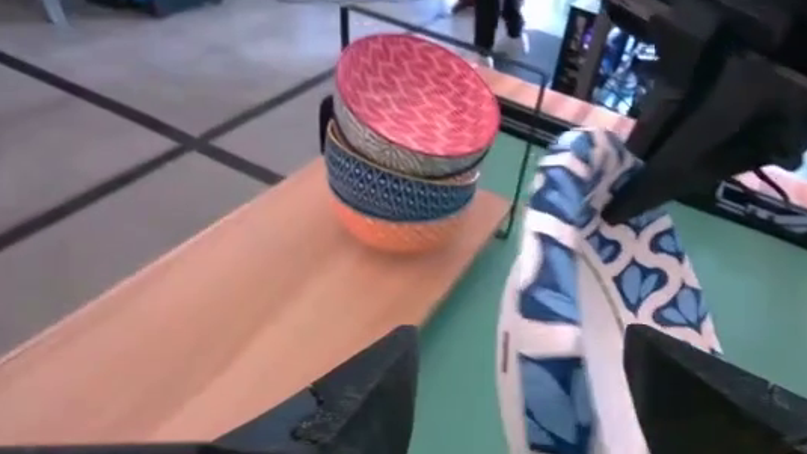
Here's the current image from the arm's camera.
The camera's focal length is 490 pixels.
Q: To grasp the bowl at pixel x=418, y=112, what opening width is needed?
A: Around 12.0 centimetres, I'd say.
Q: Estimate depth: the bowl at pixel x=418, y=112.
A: The camera is 36.7 centimetres from the bowl at pixel x=418, y=112.
